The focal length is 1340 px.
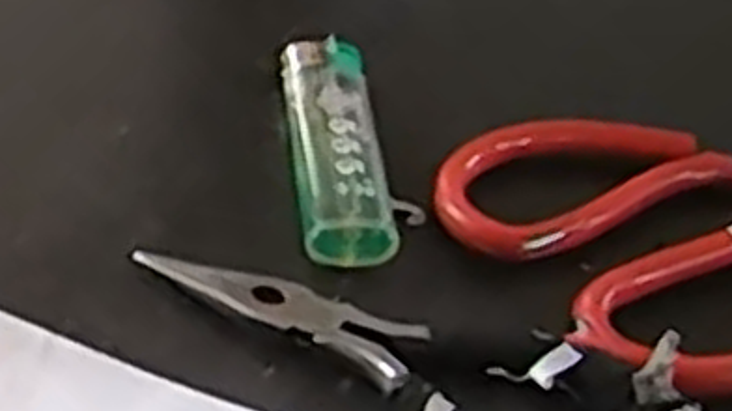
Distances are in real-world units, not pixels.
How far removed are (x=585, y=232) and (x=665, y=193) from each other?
0.112ft

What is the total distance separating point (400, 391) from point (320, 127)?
0.309 ft

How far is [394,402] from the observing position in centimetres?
28.0

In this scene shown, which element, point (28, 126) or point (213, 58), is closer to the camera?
point (213, 58)

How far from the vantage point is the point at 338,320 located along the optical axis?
293mm

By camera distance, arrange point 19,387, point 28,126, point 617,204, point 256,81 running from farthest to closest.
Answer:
point 28,126 → point 256,81 → point 617,204 → point 19,387

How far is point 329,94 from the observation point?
14.18 inches

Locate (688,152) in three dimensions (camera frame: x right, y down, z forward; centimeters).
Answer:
(8.8, -1.4, 36.9)

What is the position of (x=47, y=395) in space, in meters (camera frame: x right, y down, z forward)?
(-0.064, 0.038, 0.265)

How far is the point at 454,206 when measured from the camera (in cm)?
33.6

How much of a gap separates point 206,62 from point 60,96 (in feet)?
0.348

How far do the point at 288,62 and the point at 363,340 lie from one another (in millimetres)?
117

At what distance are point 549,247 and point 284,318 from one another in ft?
0.255

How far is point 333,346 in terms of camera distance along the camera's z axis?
29.0cm

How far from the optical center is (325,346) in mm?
290

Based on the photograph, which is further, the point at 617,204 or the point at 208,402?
the point at 617,204

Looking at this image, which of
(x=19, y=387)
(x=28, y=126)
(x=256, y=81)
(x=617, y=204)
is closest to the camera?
(x=19, y=387)

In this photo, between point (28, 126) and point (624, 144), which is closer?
point (624, 144)

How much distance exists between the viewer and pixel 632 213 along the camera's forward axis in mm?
357

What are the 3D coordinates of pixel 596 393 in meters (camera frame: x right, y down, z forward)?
(0.050, 0.041, 0.292)

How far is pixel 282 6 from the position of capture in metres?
0.621

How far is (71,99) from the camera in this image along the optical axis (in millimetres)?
725
